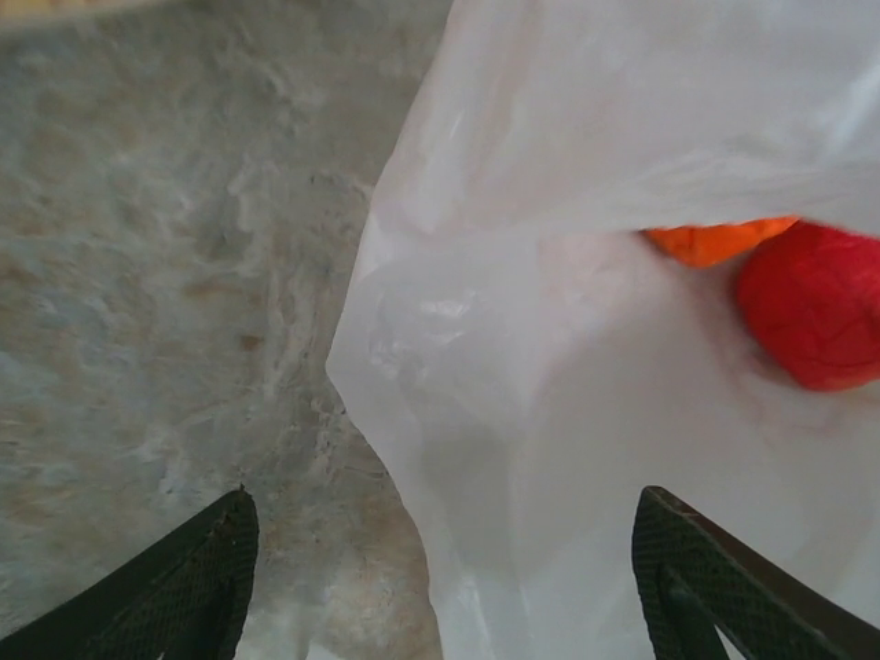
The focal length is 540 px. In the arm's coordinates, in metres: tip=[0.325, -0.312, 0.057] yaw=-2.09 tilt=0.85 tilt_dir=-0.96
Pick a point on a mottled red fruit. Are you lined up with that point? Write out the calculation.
Mottled red fruit: at (807, 288)
Spot straight below the gripper: (364, 506)
Error right in the picture ≈ 0.141 m
Error up in the picture ≈ 0.068 m
Picture right, in the arm's axes = (cos(yaw), sin(yaw)) = (cos(-2.09), sin(-2.09)) = (-0.496, -0.868)
Picture up, in the arm's axes = (-sin(yaw), cos(yaw)) = (0.868, -0.496)
Move = error right · picture right + error up · picture up = 0.141 · (-0.496, -0.868) + 0.068 · (0.868, -0.496) = (-0.011, -0.156) m
Target = tip + move = (0.325, -0.312) + (-0.011, -0.156) = (0.314, -0.468) m
Length of the move = √((-0.011)² + (-0.156)²) = 0.156 m
Lined up (within 0.02 m)? 0.156 ≥ 0.02, so no
